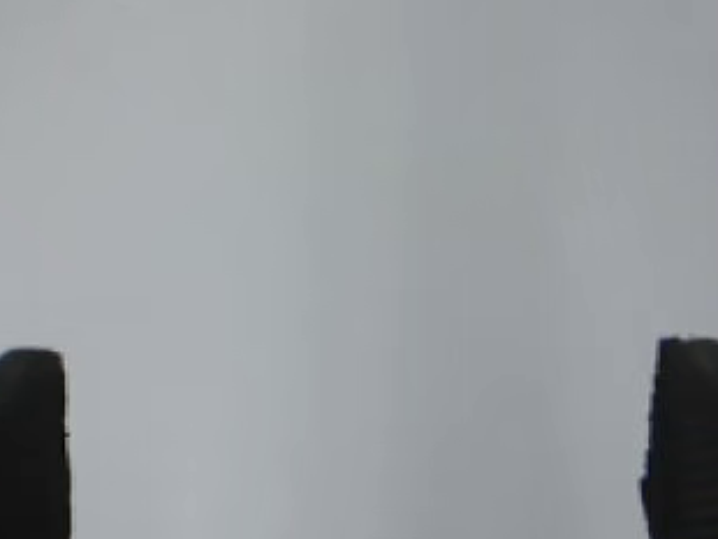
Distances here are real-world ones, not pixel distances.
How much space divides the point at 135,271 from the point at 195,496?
86 mm

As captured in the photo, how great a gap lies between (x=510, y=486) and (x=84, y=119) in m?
0.214

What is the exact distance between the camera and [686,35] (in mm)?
465

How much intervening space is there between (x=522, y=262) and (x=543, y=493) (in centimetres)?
8.6

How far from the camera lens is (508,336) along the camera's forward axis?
43.2cm

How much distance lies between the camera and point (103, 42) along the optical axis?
1.482 feet

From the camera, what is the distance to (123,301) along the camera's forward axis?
42.7 cm

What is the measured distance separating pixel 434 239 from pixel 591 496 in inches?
4.37

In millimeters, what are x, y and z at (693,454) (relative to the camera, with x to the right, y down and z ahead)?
(31, 17, 108)

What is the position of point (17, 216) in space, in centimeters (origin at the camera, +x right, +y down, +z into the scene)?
(-12.9, -2.0, 43.3)

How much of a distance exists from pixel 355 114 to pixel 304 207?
4.4cm

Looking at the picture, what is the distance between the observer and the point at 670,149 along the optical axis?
0.453 m

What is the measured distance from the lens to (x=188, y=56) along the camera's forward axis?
17.80 inches

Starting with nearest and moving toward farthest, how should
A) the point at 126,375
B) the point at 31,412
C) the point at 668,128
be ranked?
the point at 31,412 → the point at 126,375 → the point at 668,128

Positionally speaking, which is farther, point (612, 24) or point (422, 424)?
point (612, 24)

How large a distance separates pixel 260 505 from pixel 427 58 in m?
0.186

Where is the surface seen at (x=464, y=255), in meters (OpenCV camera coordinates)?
(0.041, -0.005, 0.438)

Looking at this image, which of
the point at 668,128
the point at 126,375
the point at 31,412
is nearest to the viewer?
the point at 31,412

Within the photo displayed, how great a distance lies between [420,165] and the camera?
44.6 cm

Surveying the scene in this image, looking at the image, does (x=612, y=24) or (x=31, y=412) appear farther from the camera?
(x=612, y=24)

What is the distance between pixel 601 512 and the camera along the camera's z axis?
1.371ft

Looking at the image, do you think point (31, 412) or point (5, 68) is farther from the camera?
point (5, 68)

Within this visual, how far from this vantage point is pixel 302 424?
42.0cm
